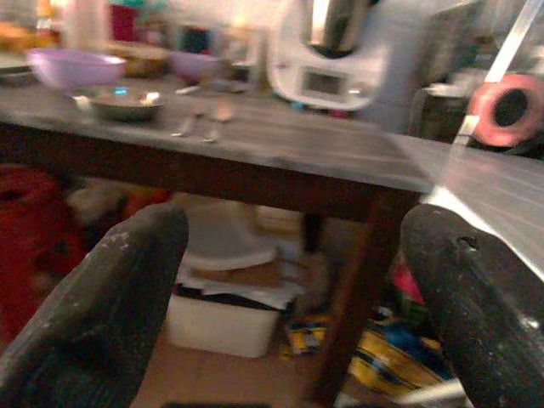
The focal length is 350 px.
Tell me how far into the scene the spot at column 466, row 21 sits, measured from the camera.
Approx. 86.4 cm.
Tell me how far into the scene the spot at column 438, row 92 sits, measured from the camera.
Approx. 84.7 cm.
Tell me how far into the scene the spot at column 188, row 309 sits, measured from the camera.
Approx. 89.7 cm.
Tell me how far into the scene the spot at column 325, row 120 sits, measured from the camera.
Approx. 76.1 cm.
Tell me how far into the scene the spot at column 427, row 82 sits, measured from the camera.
Approx. 92.6 cm.
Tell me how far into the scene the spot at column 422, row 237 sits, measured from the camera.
Approx. 8.9 cm.
